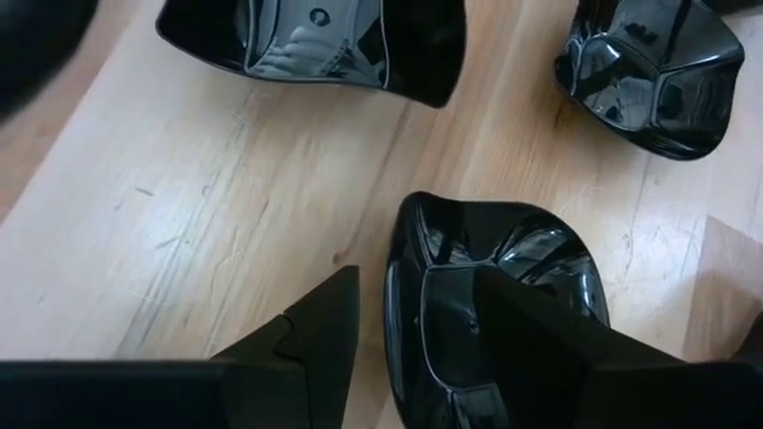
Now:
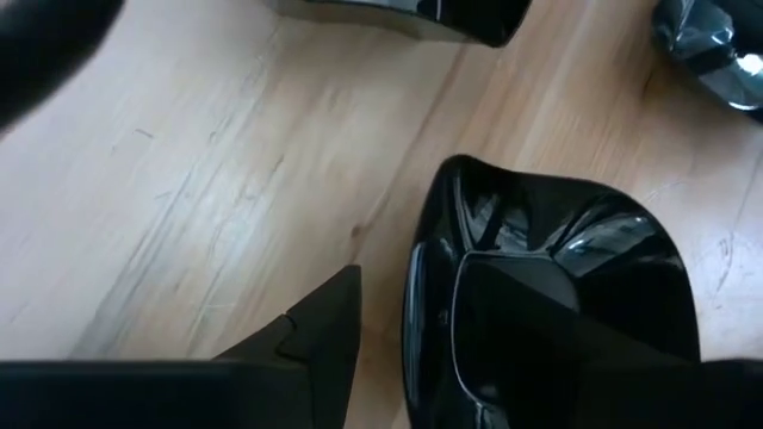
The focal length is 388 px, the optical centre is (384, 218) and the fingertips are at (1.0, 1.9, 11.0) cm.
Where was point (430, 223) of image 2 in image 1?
[399, 246]
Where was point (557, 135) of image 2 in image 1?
[491, 162]
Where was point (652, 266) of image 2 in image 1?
[565, 267]
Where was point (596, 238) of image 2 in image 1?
[522, 252]
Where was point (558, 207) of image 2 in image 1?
[495, 227]
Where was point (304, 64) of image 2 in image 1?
[278, 122]
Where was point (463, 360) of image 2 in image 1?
[433, 355]
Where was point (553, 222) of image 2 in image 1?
[493, 239]
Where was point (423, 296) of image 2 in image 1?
[399, 304]
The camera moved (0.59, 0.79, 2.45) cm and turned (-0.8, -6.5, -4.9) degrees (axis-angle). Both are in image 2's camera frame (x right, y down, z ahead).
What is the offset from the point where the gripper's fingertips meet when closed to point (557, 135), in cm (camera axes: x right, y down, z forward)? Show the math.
Same point in image 1: (491, 162)
Lens distortion: small
Without the rotation = (491, 162) rotated by (0.8, 6.5, 4.9) degrees = (545, 166)
Parallax in y = 166 - 135 = 31 px
Pixels from centre = 166 - 218 = -52 px
Depth = (focal length * move down - pixels from centre * move ahead) / parallax = (388 * 0.79 - (-52) * 2.45) / 31 = (306.52 - (-127.4)) / 31 = 433.92 / 31 = 14.0 cm
Right of the camera = (x - centre x) * depth / focal length = (557 - 384) * 14.0 / 388 = 6.2 cm
Down from the camera = (y - centre y) * depth / focal length = (135 - 218) * 14.0 / 388 = -3.0 cm
Offset = (right, down, depth) - fingertips = (6.2, -3.0, 14.0) - (1.0, 1.9, 11.0) = (5.2, -4.9, 3.0) cm
Would the fingertips close on that exact spot? no
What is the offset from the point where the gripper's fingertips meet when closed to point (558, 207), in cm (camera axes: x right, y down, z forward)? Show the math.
Same point in image 1: (495, 227)
Lens distortion: small
Without the rotation = (495, 227) rotated by (0.8, 6.5, 4.9) degrees = (543, 234)
Parallax in y = 234 - 207 = 27 px
Pixels from centre = 234 - 218 = 16 px
Depth = (focal length * move down - pixels from centre * move ahead) / parallax = (388 * 0.79 - 16 * 2.45) / 27 = (306.52 - 39.2) / 27 = 267.32 / 27 = 9.9 cm
Right of the camera = (x - centre x) * depth / focal length = (558 - 384) * 9.9 / 388 = 4.4 cm
Down from the camera = (y - centre y) * depth / focal length = (207 - 218) * 9.9 / 388 = -0.3 cm
Offset = (right, down, depth) - fingertips = (4.4, -0.3, 9.9) - (1.0, 1.9, 11.0) = (3.4, -2.2, -1.1) cm
Would the fingertips close on that exact spot? no
